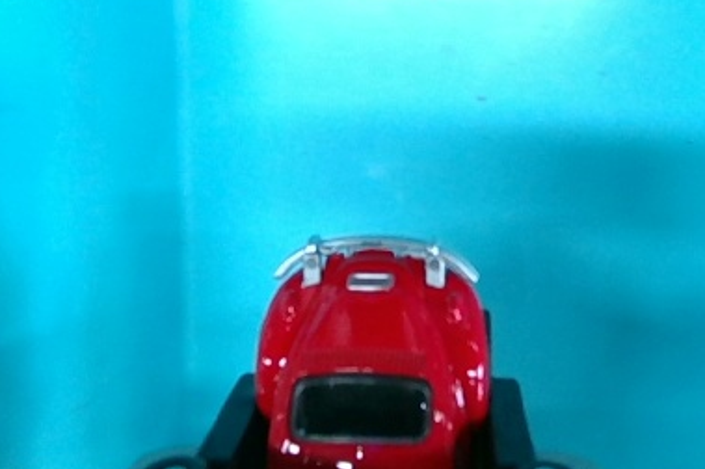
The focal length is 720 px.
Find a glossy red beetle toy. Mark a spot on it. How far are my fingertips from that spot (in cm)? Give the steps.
Where the fingertips would meet: pixel (383, 419), depth ≈ 16.4 cm
Glossy red beetle toy: pixel (371, 408), depth ≈ 12.0 cm
Forward = object depth - fingertip depth = 12.0 - 16.4 = -4.4 cm
Right of the fingertips ≈ 0.1 cm
Down from the fingertips ≈ -1.8 cm
Straight-line distance = sqrt(forward^2 + right^2 + down^2) = sqrt((-4.4)^2 + 0.1^2 + (-1.8)^2) = 4.8 cm
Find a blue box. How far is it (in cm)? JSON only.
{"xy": [54, 172], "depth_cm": 18.9}
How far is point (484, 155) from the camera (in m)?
0.246
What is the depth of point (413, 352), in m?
0.126
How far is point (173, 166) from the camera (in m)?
0.250
